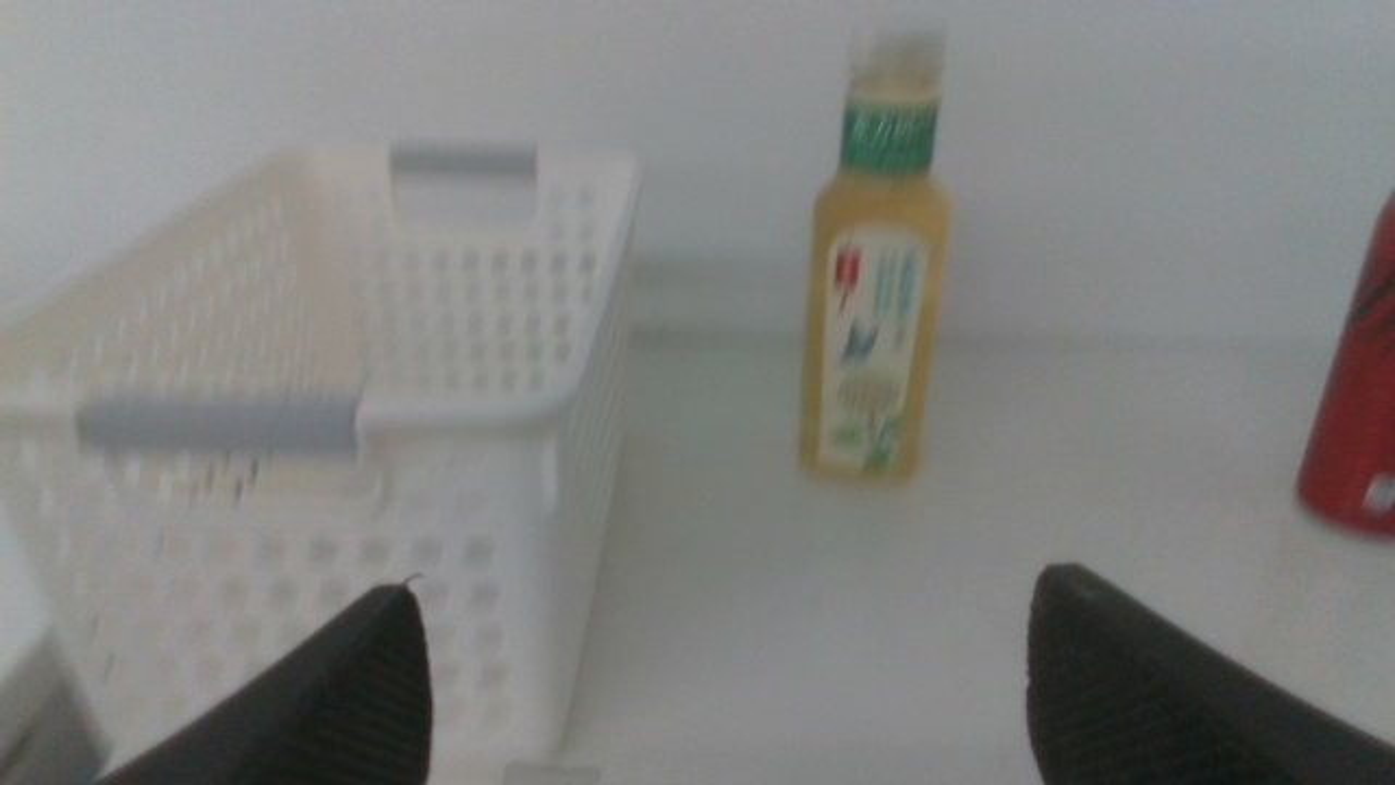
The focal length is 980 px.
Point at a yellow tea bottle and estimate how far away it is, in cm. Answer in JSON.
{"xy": [883, 206], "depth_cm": 41.7}
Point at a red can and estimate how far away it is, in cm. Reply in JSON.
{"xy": [1348, 461], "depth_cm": 43.6}
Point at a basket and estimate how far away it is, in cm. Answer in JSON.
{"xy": [210, 347], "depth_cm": 40.5}
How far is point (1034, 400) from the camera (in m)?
0.563
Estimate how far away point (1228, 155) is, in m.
0.581
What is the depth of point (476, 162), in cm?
49.4
